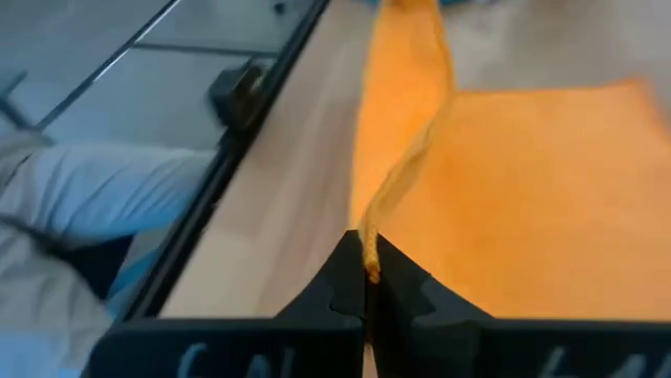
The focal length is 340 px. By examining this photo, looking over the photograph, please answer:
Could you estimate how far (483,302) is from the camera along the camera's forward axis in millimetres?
228

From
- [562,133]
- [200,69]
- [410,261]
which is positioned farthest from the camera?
[200,69]

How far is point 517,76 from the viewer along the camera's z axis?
374 millimetres

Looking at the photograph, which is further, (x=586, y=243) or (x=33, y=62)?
(x=33, y=62)

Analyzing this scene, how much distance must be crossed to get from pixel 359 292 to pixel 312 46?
17.32 inches

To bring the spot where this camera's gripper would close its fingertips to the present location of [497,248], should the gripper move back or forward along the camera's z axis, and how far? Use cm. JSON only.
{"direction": "forward", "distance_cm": 14.1}

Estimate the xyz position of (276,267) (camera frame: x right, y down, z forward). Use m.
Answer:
(-0.048, 0.061, 0.272)

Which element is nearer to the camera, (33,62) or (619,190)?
(619,190)

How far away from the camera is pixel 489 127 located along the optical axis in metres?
0.318

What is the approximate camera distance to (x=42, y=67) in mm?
1864

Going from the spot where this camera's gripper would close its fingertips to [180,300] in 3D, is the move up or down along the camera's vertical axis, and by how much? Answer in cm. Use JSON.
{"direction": "down", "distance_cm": 6.7}

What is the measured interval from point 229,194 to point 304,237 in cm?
9.0

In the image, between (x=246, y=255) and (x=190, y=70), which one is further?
(x=190, y=70)

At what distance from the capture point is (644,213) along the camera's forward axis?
0.255m

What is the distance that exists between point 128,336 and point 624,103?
425 millimetres

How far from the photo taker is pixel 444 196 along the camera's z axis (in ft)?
0.905

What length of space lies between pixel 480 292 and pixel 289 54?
360mm

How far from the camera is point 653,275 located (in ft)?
0.750

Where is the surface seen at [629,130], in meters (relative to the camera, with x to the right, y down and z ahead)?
(0.262, -0.053, 0.303)

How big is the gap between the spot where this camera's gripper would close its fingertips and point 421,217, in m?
0.165

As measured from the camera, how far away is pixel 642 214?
0.254 metres

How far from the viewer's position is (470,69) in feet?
1.277

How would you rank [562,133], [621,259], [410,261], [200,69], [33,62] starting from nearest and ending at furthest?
[410,261], [621,259], [562,133], [200,69], [33,62]

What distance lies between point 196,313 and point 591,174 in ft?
1.096

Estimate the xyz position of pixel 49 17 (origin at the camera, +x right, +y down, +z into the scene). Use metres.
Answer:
(-1.915, -1.150, 2.256)

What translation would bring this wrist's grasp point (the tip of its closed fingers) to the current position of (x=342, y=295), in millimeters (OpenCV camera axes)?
(-10, 1, -44)

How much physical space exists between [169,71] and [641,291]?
1889 millimetres
